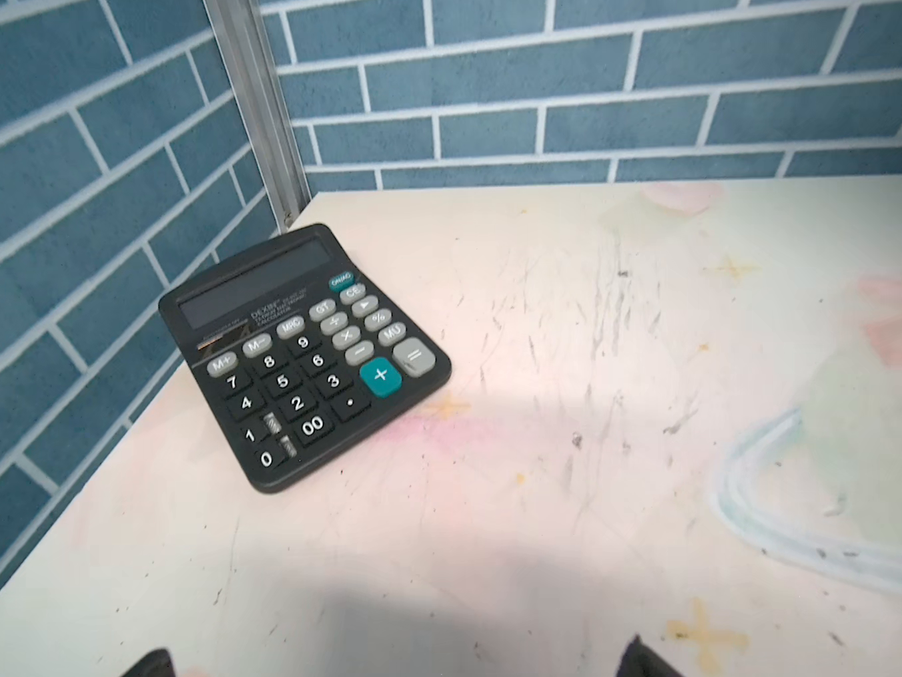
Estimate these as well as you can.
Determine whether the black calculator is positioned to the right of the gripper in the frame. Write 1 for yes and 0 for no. 0
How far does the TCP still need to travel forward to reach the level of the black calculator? 17.3 centimeters
